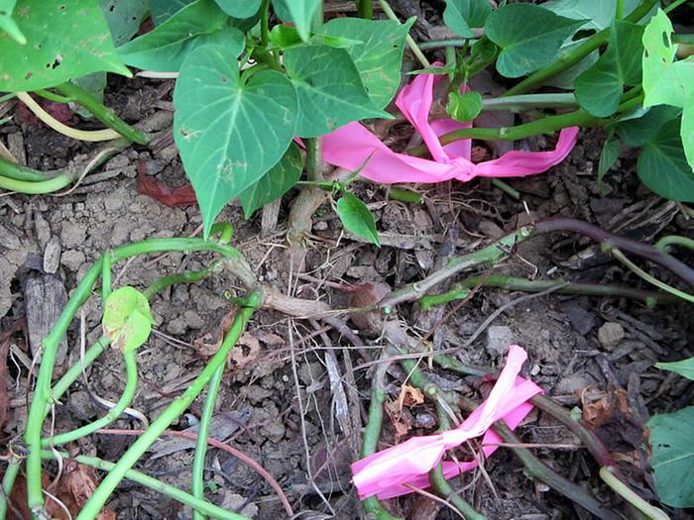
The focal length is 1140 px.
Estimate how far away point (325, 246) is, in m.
0.830
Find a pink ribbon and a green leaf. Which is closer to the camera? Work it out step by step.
Pink ribbon: at (445, 157), depth ~ 82.3 cm
Green leaf: at (229, 125), depth ~ 65.4 cm
Depths: 65.4 < 82.3
Closer to the camera: green leaf
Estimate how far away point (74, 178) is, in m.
0.804
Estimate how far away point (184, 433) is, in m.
0.777
